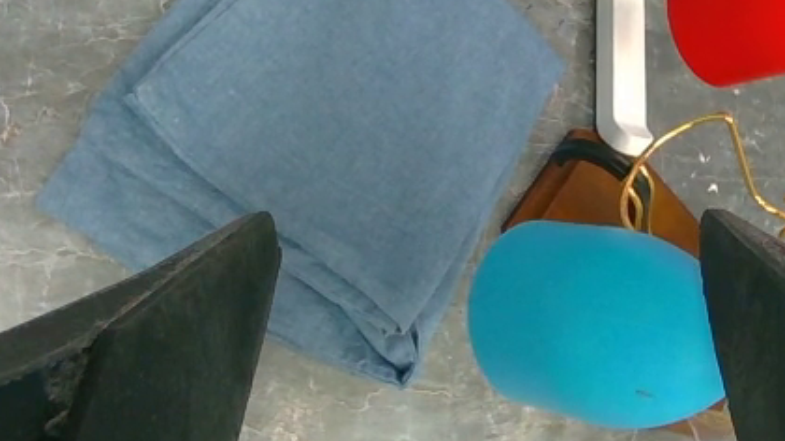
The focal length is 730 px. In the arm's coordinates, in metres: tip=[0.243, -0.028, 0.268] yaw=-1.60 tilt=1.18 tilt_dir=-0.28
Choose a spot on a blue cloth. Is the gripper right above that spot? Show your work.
Blue cloth: at (341, 83)
Where the gripper would land: (222, 271)
Error right in the image: about 0.051 m
Error up in the image: about 0.102 m
Image right, in the arm's axes = (cos(yaw), sin(yaw)) = (cos(-1.60), sin(-1.60)) = (-0.029, -1.000)
Image up, in the arm's axes = (-sin(yaw), cos(yaw)) = (1.000, -0.029)
Move = error right * image right + error up * image up = 0.051 * (-0.029, -1.000) + 0.102 * (1.000, -0.029) = (0.101, -0.054) m
New position = tip + move = (0.243, -0.028) + (0.101, -0.054) = (0.344, -0.082) m
Length of the move = sqrt(0.101^2 + (-0.054)^2) = 0.115 m
Lined up (within 0.02 m)? 0.115 >= 0.02, so no
